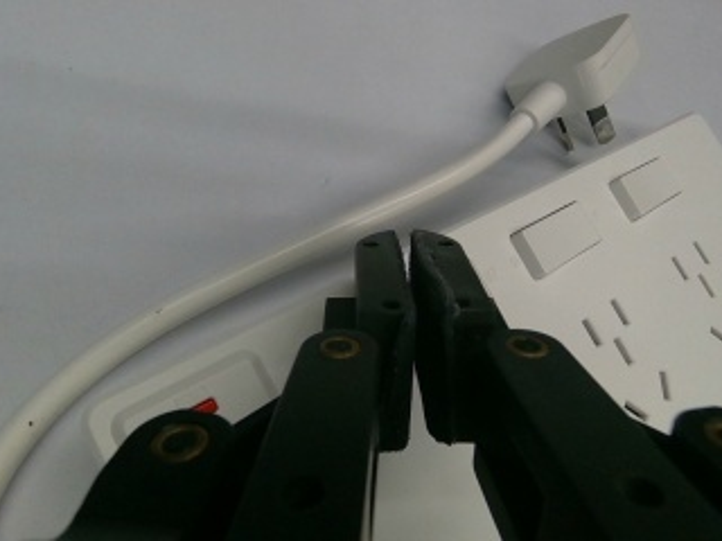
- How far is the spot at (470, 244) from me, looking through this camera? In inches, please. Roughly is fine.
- 5 inches
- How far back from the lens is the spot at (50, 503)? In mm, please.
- 104 millimeters
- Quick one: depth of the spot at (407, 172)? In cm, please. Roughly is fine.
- 16 centimeters
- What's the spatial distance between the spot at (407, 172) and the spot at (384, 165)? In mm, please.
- 8 millimeters
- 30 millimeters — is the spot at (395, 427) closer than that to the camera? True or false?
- False
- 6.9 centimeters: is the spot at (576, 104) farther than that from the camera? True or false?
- True
